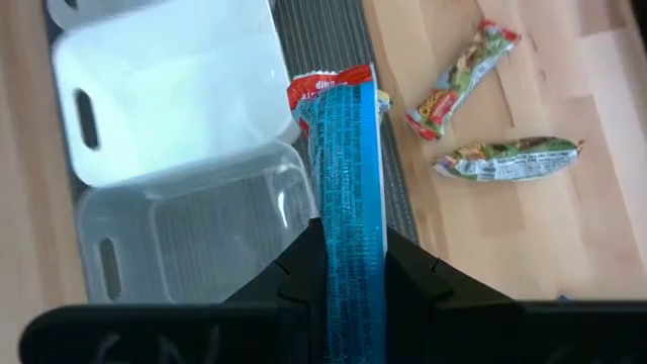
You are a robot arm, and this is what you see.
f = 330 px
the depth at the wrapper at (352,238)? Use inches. approx. 3.4 inches
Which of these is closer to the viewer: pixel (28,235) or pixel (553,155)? pixel (553,155)
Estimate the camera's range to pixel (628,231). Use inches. approx. 11.6 inches
